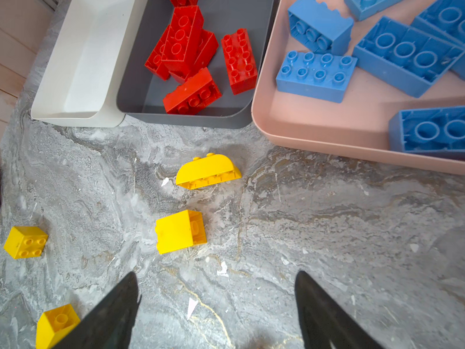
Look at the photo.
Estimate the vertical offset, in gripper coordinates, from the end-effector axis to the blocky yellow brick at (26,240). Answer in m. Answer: Down 0.122 m.
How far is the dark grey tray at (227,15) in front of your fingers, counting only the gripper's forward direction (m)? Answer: Approximately 0.269 m.
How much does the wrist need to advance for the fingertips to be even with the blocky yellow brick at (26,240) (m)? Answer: Approximately 0.148 m.
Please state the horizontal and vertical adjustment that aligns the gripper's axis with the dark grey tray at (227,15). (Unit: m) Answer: Right 0.022 m, then up 0.146 m.
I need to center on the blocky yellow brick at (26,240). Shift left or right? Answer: Left.
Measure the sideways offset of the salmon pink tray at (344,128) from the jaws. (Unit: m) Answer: Right 0.123 m.
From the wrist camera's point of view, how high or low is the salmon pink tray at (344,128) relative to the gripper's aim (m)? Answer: Up 0.039 m.
